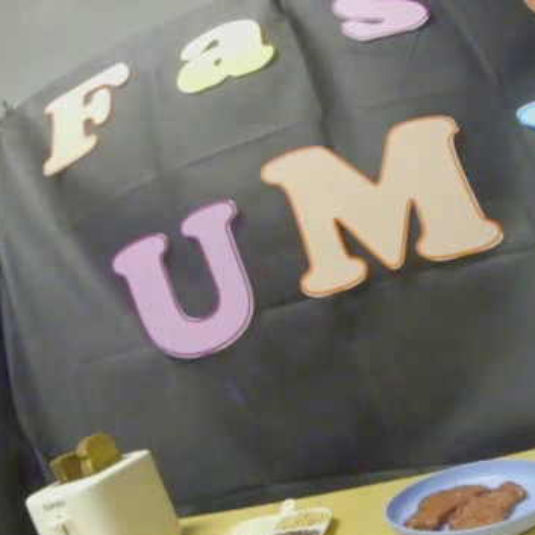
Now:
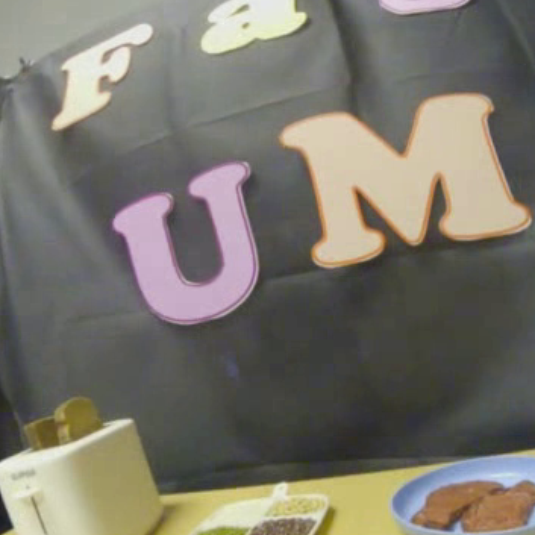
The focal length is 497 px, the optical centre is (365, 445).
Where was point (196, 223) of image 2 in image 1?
[191, 261]
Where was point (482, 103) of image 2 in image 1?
[447, 125]
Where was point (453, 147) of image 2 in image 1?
[424, 171]
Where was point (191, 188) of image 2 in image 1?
[183, 228]
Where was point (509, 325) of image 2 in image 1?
[491, 337]
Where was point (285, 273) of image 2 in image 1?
[278, 304]
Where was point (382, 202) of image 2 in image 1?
[362, 230]
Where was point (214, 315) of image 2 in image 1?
[216, 348]
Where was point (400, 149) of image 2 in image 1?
[374, 177]
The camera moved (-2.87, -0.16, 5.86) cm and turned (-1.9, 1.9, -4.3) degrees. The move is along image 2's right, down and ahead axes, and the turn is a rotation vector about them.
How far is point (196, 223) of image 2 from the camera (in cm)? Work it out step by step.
In image 1: (191, 261)
Lens distortion: too large to triangulate
Estimated depth ≈ 79.9 cm
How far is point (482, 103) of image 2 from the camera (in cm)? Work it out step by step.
In image 1: (447, 125)
Lens distortion: too large to triangulate
Estimated depth ≈ 65.0 cm
